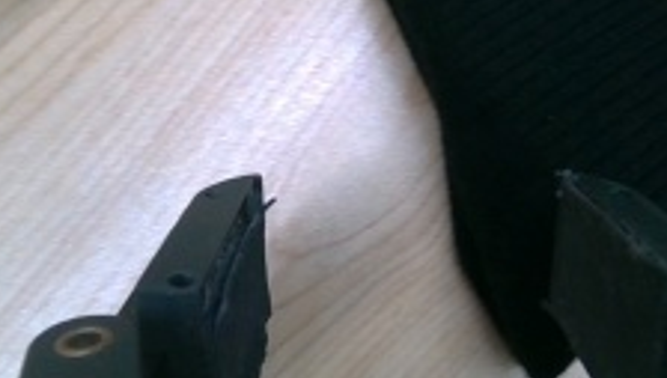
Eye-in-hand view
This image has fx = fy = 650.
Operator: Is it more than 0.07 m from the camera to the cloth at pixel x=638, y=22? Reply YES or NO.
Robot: YES
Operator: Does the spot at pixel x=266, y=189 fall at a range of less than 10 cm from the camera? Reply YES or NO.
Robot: NO
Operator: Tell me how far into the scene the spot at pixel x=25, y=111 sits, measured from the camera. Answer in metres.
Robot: Roughly 0.134 m from the viewpoint.
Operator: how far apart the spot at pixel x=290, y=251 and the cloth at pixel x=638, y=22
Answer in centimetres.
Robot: I'd say 8.9 cm.
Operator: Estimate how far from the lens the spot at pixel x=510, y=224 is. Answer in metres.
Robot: Around 0.112 m.
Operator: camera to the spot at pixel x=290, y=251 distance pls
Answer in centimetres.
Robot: Around 13.2 cm.
